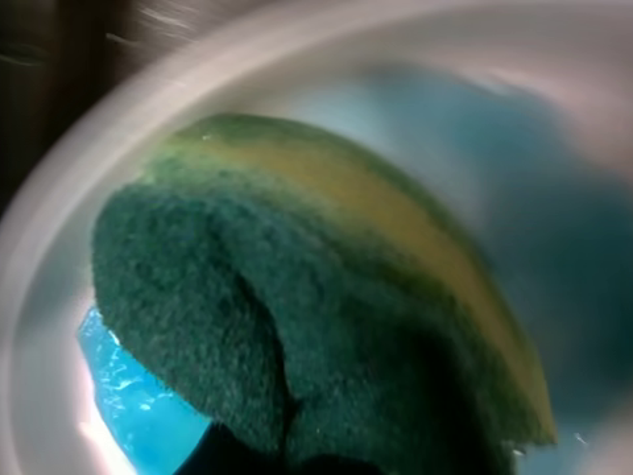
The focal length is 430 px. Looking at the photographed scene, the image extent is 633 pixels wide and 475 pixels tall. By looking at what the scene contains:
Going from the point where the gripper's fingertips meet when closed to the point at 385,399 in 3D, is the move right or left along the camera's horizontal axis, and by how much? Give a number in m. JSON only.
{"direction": "right", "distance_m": 0.020}

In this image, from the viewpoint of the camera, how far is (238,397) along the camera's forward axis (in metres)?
0.07

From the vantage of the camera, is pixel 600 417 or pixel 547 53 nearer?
pixel 547 53

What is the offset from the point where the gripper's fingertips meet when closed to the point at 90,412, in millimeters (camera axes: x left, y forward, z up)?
(47, 5, -9)

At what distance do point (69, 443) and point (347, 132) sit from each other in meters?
0.10

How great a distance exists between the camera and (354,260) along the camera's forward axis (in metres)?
0.08

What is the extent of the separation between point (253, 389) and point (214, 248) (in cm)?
2.6

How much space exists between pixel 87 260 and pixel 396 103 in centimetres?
6.9

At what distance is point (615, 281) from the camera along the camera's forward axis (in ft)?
0.28

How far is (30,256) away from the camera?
0.09 metres

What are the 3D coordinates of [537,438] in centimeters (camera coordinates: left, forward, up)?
(-4.9, 9.8, -4.5)

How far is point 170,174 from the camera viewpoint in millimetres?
78

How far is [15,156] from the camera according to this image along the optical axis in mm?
80

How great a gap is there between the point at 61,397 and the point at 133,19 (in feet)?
0.28

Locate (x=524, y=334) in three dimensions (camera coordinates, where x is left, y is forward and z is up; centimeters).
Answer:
(-4.3, 9.1, -2.0)

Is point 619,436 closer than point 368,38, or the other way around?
point 368,38

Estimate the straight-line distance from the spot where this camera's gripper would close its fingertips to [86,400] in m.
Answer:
0.05

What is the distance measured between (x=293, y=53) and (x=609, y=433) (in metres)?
0.10

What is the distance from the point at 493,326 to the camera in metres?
0.09

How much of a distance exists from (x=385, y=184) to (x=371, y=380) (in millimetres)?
35

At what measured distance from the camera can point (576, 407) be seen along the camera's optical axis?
0.10m

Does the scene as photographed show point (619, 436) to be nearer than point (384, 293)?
No

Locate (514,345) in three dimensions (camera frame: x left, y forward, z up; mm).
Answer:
(-41, 91, -22)

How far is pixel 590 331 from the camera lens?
0.09 m
